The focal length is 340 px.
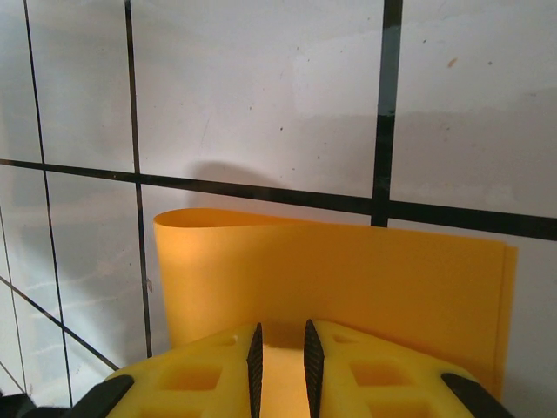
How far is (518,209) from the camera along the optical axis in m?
0.06

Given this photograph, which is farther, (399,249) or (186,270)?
(186,270)

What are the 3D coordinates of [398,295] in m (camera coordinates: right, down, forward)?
(0.027, 0.018, 0.076)

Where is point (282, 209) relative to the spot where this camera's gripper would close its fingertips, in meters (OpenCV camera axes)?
(-0.001, -0.035, 0.001)

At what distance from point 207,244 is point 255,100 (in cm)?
4.3

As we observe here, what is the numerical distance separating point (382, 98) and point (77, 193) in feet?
0.52

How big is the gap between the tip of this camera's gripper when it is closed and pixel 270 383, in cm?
2.2

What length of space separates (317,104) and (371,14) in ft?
0.07

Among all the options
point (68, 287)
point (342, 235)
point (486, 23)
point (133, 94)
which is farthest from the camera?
point (68, 287)

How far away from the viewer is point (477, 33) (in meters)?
0.06

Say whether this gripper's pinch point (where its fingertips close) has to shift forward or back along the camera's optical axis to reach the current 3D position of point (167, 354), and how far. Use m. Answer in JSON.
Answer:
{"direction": "back", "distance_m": 0.021}

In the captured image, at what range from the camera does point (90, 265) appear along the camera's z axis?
176 millimetres

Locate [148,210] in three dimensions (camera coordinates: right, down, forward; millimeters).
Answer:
(-51, -1, 135)

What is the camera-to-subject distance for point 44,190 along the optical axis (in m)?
0.20

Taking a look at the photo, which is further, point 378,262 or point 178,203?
point 178,203

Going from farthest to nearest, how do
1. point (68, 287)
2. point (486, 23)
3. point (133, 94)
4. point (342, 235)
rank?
point (68, 287) > point (133, 94) > point (342, 235) > point (486, 23)

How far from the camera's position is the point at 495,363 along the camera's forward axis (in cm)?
6.7

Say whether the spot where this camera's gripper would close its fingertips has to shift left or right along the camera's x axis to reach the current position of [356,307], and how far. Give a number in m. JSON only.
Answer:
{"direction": "right", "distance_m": 0.017}

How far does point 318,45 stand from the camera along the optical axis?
8.1 cm

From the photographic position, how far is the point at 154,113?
0.12 m

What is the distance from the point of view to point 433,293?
72 mm

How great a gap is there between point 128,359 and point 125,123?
0.365 feet

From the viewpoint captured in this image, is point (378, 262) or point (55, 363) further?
point (55, 363)

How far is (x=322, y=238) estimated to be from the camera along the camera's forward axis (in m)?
0.08

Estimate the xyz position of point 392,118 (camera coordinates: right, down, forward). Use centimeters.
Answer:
(2.4, -2.0, 7.3)

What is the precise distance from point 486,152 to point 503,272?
23 millimetres

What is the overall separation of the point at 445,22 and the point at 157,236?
9.7 cm
